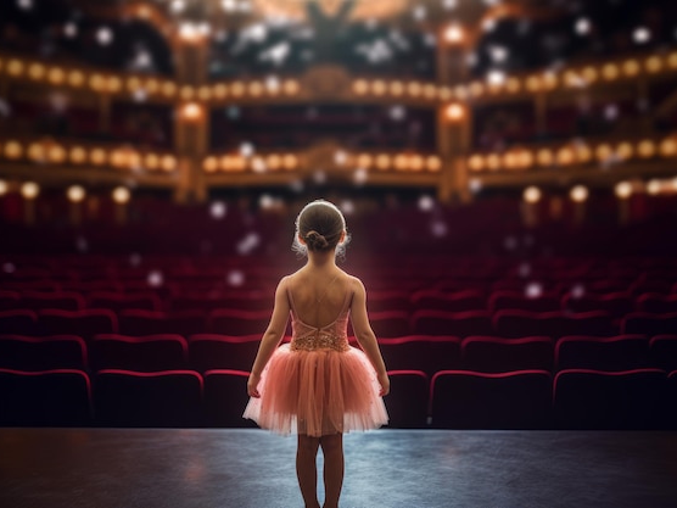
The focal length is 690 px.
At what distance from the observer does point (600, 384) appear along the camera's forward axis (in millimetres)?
3340

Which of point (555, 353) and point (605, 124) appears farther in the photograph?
point (605, 124)

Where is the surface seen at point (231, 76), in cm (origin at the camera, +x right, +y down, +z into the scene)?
(-300, -500, 1923)

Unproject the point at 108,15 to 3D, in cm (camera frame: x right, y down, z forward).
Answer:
(-629, -654, 1870)

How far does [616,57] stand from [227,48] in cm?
1052

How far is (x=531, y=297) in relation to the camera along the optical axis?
226 inches

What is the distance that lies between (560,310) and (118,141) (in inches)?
541

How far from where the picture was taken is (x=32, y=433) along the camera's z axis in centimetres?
298

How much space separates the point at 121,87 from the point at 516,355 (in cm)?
1613

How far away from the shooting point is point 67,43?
1822 centimetres

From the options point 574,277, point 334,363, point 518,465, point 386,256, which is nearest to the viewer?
point 334,363

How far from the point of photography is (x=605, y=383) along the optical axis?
3.34m

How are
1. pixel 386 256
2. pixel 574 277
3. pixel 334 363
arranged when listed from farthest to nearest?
1. pixel 386 256
2. pixel 574 277
3. pixel 334 363

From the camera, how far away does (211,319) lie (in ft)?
16.5

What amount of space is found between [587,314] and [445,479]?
115 inches

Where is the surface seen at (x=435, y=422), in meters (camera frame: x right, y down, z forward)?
(0.49, 0.84, 3.46)

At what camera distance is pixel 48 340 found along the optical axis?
3.97 metres

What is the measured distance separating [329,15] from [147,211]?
6995mm

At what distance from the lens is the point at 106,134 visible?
16854 mm

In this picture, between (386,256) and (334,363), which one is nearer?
(334,363)

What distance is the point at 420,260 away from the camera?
32.6 ft

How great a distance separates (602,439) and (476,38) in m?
17.9

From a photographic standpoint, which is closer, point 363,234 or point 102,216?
point 363,234
